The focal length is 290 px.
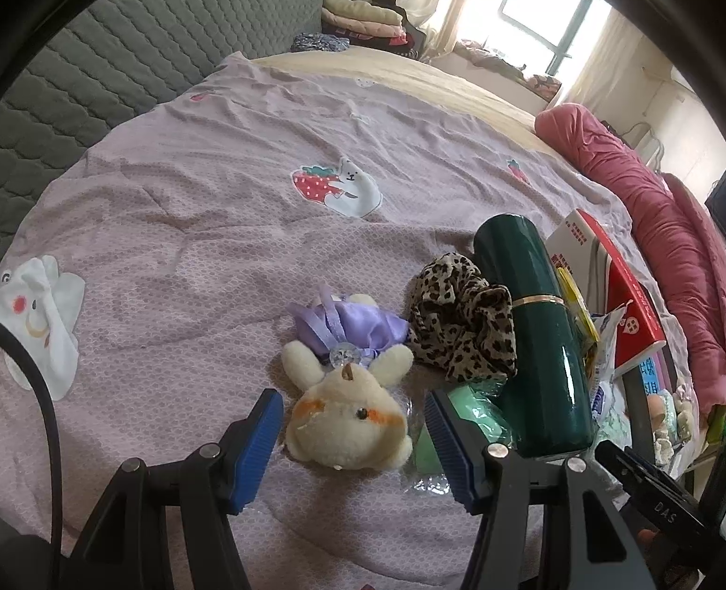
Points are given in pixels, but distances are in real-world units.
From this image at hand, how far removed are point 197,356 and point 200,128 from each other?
0.298 meters

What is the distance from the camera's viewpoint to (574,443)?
0.112 m

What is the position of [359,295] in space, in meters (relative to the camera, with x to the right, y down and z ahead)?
(-0.002, 0.000, 0.182)

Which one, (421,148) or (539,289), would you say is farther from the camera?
(421,148)

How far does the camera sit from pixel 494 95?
1.224m

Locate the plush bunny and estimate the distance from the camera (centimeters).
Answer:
[348,423], 11.7 centimeters

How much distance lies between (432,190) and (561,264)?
0.570 feet

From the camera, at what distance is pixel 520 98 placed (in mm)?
2062

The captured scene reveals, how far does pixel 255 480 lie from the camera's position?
71 mm

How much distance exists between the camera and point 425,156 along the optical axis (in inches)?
14.50

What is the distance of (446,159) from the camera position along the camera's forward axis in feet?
1.242

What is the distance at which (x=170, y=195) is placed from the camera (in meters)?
0.194

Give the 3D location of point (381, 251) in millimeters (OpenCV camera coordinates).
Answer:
(14, -32, 208)

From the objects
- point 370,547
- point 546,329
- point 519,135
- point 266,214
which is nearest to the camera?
point 370,547

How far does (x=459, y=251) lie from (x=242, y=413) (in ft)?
0.673

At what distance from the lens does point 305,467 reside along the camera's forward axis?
4.88 inches

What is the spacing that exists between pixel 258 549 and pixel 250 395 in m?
0.086

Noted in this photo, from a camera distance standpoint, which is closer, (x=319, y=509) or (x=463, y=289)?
(x=319, y=509)
